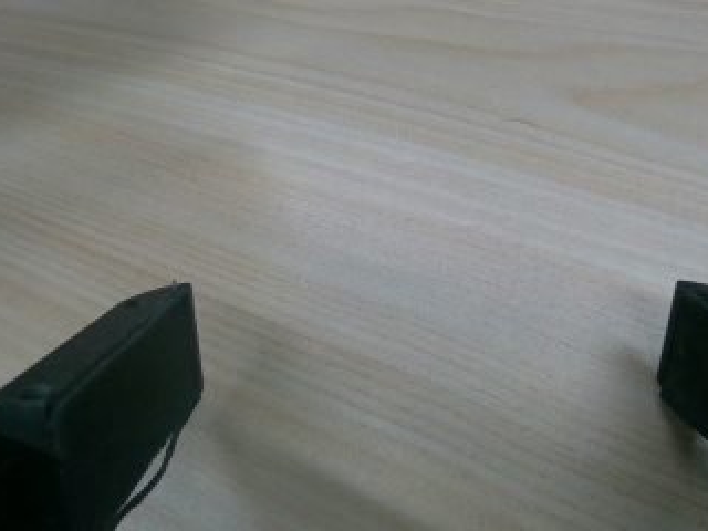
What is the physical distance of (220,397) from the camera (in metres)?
0.11

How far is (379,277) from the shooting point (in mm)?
114

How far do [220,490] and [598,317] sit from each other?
8.6 cm

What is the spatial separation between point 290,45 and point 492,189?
0.286 ft

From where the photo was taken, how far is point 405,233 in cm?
11.9

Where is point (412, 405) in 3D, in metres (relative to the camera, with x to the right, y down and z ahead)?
(0.012, 0.029, 0.098)

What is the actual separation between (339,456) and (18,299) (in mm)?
92

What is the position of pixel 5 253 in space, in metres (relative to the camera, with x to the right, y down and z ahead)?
(-0.093, -0.003, 0.134)

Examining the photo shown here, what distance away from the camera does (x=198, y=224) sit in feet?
0.43

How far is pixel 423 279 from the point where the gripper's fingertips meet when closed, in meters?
0.003

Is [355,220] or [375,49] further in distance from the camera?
[375,49]

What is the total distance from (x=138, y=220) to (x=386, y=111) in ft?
0.25

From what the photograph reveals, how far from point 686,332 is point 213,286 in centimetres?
9.9

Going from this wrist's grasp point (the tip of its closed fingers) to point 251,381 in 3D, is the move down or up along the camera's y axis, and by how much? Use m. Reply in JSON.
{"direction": "down", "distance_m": 0.019}

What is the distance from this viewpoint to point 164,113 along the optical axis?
0.15 m

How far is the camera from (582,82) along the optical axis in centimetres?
13.5

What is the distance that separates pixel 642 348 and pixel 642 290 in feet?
0.04

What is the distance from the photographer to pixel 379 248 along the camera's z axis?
11.8 centimetres

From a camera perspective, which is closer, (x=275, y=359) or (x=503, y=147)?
(x=275, y=359)

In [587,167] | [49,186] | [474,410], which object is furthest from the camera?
[49,186]

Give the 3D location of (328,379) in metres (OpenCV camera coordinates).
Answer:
(-0.005, 0.024, 0.104)

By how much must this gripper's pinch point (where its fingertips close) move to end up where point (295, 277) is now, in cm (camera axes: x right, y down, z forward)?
(-3.0, -0.4, 0.6)

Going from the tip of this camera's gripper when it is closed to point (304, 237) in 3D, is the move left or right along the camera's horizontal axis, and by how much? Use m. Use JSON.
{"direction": "left", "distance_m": 0.029}

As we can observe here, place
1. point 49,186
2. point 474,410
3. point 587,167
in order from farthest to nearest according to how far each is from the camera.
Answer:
point 49,186 → point 587,167 → point 474,410

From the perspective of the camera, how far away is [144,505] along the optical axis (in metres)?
0.10

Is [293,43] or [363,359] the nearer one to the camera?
[363,359]

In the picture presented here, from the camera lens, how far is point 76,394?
0.05m
